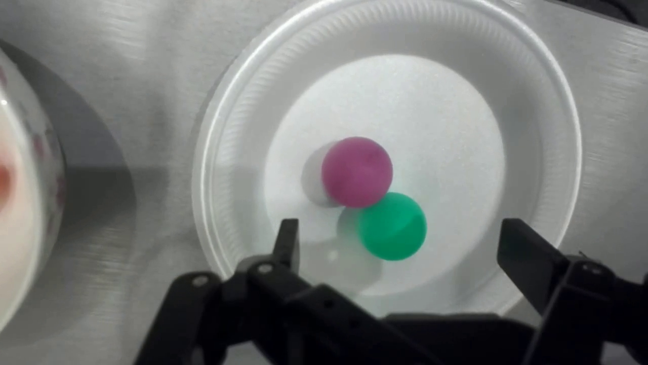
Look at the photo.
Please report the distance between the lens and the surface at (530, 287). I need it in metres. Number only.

0.134

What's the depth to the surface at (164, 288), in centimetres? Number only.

23.3

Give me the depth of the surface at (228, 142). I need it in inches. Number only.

7.7

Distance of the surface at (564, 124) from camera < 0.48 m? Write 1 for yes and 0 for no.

1

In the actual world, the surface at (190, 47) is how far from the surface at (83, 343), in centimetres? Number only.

19.5

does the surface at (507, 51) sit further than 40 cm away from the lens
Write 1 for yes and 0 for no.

0

